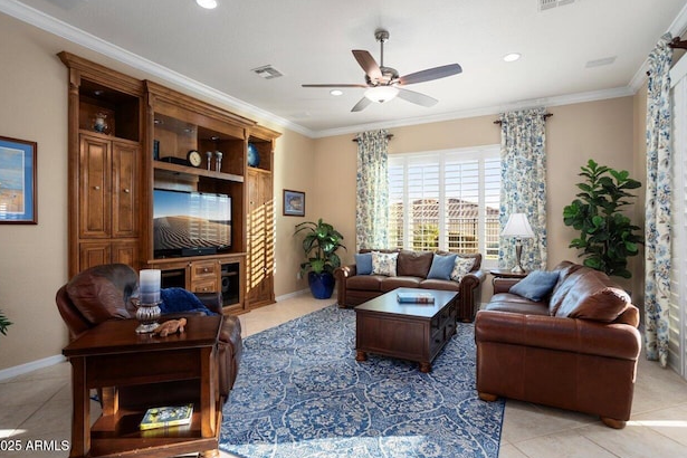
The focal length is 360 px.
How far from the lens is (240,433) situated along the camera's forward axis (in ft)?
7.28

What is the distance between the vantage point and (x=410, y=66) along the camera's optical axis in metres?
4.08

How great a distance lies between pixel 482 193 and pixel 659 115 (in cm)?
253

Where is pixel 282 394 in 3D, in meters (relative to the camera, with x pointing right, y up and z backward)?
(-0.46, -1.25, -2.71)

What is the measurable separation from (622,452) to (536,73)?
3.95 meters

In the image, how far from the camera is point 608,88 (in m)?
4.76

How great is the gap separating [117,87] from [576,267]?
5.07m

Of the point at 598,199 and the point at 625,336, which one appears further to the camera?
the point at 598,199

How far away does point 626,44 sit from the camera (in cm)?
357

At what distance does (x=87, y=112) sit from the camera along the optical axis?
3.87 m

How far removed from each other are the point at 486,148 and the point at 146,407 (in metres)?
5.41

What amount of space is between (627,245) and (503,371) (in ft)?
9.06

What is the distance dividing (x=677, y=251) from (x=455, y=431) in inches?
101

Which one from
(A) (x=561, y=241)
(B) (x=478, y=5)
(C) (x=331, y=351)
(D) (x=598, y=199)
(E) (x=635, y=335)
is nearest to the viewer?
(E) (x=635, y=335)

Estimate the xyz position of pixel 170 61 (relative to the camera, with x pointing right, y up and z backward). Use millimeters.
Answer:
(-1949, 1883, -4047)

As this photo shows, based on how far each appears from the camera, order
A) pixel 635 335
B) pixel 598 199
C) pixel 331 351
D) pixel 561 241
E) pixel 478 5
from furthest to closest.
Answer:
pixel 561 241
pixel 598 199
pixel 331 351
pixel 478 5
pixel 635 335

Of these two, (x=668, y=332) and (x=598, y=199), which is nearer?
(x=668, y=332)

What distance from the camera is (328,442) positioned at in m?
2.12

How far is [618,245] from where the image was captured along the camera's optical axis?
4.19m

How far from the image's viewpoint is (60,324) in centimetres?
340

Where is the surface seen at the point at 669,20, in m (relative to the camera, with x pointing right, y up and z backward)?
(2.90, 1.85, -3.14)

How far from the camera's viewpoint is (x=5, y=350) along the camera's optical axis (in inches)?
119

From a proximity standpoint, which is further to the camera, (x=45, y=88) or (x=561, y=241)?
(x=561, y=241)
